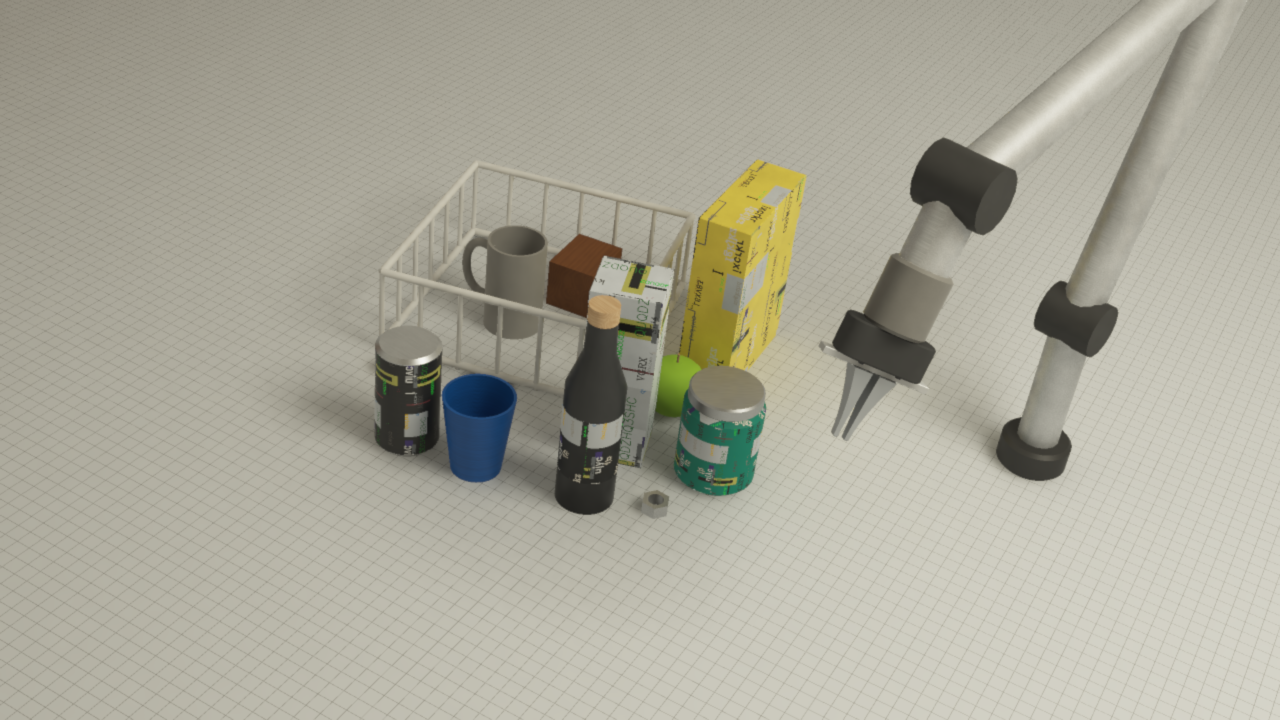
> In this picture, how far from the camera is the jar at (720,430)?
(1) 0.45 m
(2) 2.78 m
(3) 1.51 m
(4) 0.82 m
(3) 1.51 m
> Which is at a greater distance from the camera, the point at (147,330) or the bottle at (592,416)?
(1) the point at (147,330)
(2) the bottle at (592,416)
(1) the point at (147,330)
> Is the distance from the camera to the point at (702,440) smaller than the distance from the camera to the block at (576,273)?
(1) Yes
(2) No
(1) Yes
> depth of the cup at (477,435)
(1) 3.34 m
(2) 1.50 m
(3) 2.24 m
(2) 1.50 m
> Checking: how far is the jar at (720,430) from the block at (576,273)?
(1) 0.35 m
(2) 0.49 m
(1) 0.35 m
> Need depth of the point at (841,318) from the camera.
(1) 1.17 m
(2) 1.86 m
(2) 1.86 m
